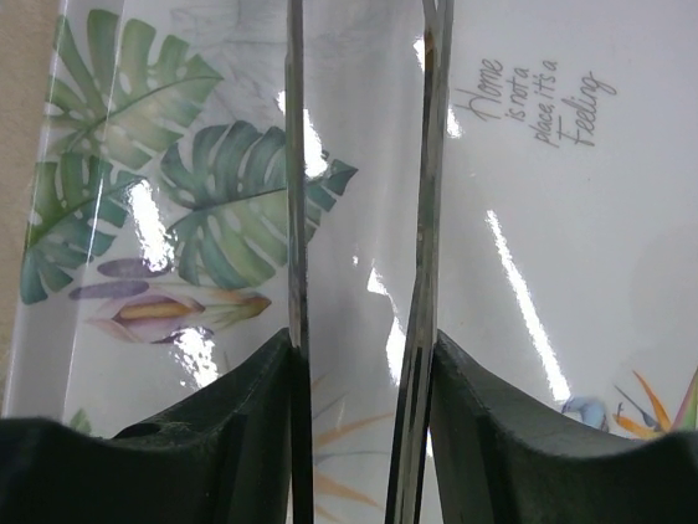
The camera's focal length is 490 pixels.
Checking: how far is pixel (369, 307) from my camera right now?
~0.177 m
does pixel (102, 273) sit closer to the lens than pixel (655, 116) does
Reply YES or NO.
YES
Distance of pixel (286, 438) from the lens?
~0.108 m
What's the camera depth reading for pixel (22, 127)?
~0.163 m
I'd like to know the distance between pixel (22, 127) and pixel (286, 438).
~0.136 m
Distance of pixel (9, 11) relative to pixel (655, 116)?
~0.234 m
I want to know how far pixel (457, 250) is from the camera.
~0.181 m
